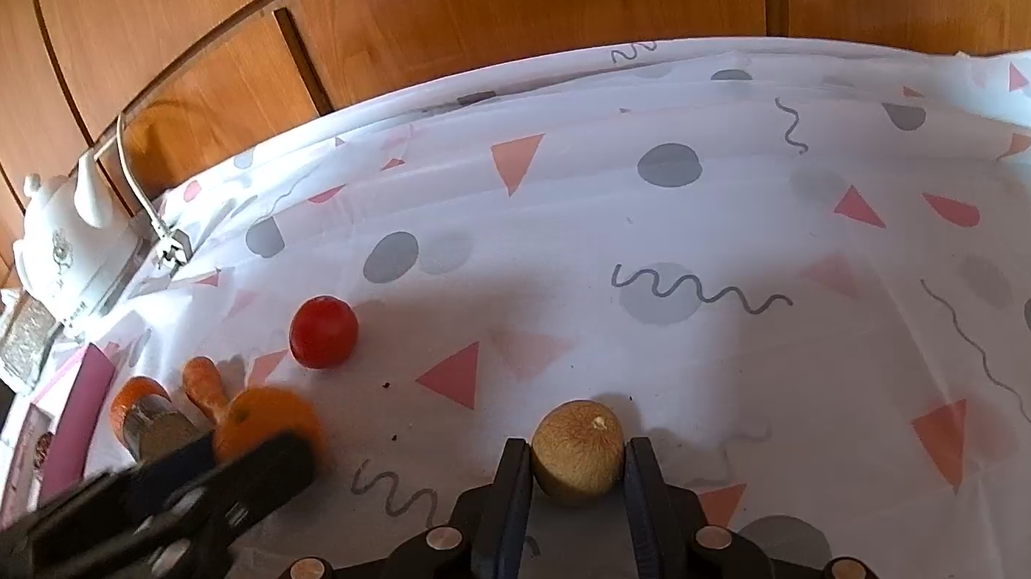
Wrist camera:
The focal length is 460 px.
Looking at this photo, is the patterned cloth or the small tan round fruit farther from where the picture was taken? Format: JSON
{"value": "patterned cloth"}
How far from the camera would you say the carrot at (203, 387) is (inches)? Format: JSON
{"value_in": 6}
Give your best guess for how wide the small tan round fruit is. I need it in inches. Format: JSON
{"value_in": 1}
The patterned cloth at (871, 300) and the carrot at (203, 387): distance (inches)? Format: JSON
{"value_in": 11}
